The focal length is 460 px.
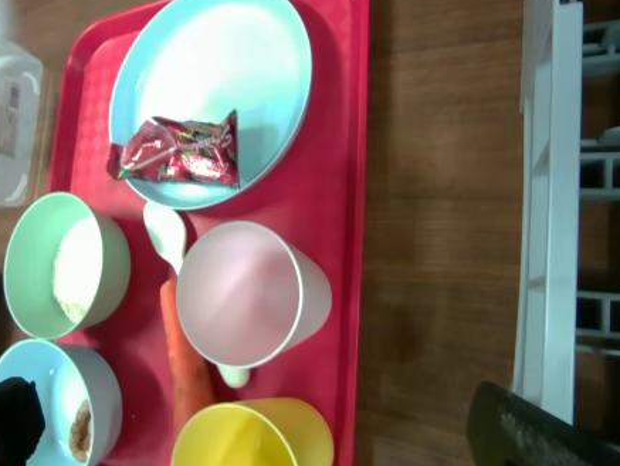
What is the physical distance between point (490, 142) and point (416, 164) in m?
0.04

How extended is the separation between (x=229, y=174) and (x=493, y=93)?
0.570ft

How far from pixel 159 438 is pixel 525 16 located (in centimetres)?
37.5

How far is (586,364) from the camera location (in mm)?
256

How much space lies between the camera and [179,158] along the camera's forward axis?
323mm

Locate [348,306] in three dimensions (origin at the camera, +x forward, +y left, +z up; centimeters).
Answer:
(29.5, -2.3, -4.6)

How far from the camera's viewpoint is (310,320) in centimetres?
25.4

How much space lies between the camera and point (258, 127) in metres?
0.34

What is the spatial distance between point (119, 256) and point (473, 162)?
0.864 ft

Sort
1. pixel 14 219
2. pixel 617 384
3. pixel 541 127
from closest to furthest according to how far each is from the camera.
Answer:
pixel 541 127
pixel 617 384
pixel 14 219

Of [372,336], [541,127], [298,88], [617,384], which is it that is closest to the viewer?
[541,127]

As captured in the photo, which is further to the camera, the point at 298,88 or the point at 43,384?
the point at 43,384

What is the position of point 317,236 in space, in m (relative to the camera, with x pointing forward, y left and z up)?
(0.318, -0.004, -0.002)

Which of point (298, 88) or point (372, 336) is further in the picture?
point (298, 88)

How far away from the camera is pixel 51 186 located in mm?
406

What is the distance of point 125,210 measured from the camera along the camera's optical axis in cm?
38.3

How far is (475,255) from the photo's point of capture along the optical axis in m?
0.28

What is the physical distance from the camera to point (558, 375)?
0.565ft

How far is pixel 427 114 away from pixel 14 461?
0.939 feet

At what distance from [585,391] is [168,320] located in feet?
0.84

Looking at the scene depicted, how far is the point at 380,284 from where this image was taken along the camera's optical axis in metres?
0.30

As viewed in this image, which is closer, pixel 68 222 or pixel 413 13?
pixel 413 13

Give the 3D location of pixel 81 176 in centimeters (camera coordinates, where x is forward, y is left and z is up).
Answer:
(41.0, 21.5, 5.3)
